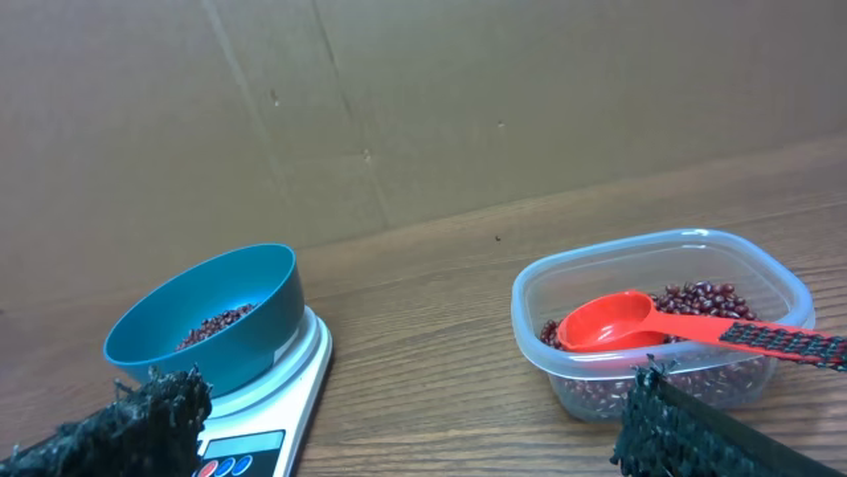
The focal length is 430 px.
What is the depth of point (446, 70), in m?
0.552
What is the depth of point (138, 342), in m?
0.381
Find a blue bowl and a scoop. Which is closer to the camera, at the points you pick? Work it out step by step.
Blue bowl: at (252, 276), depth ≈ 45.2 cm
Scoop: at (598, 319), depth ≈ 30.6 cm
Compare the depths: 30.6 < 45.2
Closer: scoop
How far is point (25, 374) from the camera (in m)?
0.572
